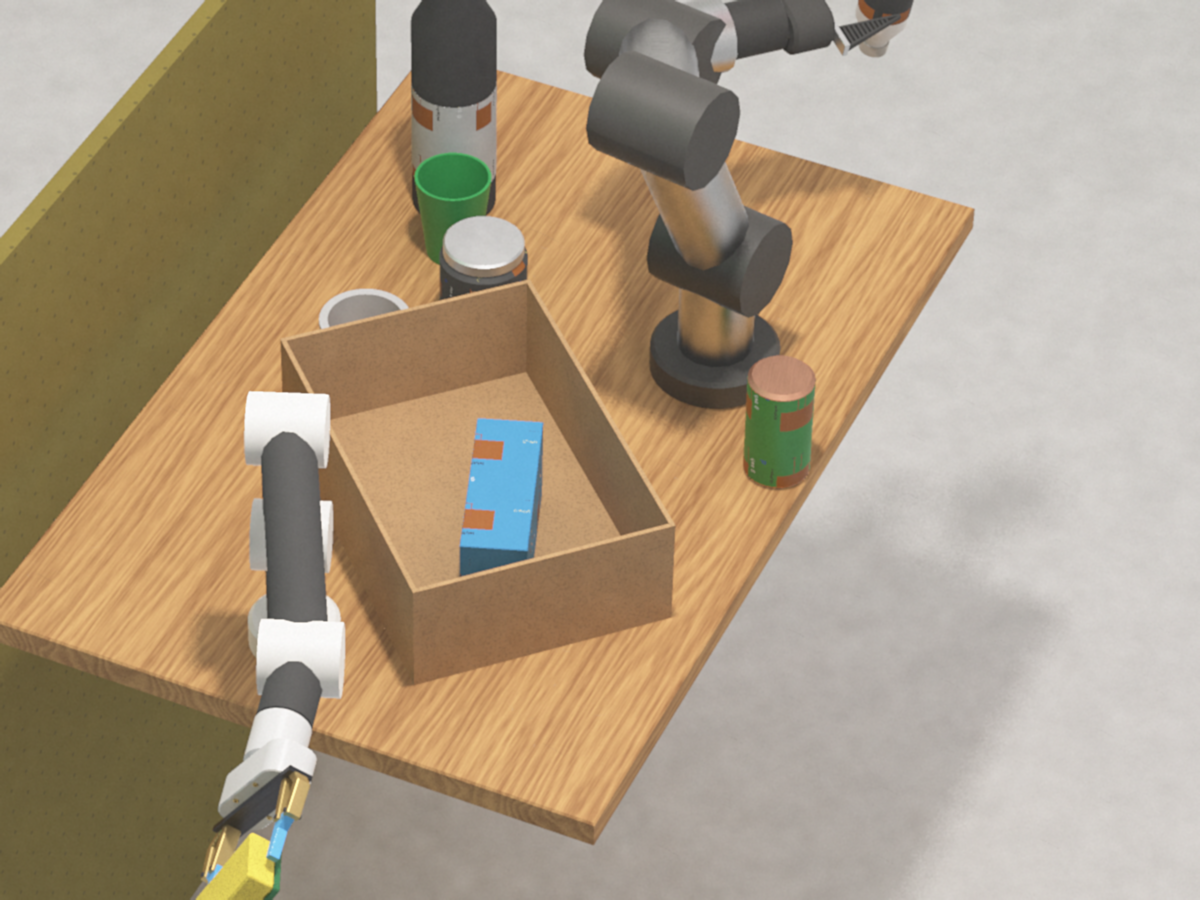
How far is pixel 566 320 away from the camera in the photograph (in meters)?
4.719

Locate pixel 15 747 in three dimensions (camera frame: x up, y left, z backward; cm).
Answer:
(-30.4, 59.7, -473.1)

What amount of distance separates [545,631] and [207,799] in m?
1.053

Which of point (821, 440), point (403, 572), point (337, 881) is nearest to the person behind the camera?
point (403, 572)

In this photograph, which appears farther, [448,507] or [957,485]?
[957,485]

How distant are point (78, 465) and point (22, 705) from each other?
0.257 metres

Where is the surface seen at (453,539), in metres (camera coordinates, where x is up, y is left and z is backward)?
(-0.086, 0.141, -4.470)

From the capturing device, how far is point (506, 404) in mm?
4617

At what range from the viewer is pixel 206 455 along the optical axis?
455.6cm

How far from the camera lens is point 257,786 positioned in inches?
154.28

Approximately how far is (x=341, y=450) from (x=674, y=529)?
1.081ft

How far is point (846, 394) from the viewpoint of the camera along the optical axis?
464.3 centimetres

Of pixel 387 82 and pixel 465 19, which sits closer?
pixel 465 19

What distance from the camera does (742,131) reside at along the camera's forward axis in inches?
252.66

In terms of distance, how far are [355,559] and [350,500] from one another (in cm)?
6.8

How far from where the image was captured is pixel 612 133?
14.129ft

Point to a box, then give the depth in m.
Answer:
[502, 495], 4.379 m

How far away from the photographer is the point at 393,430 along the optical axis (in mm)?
4585
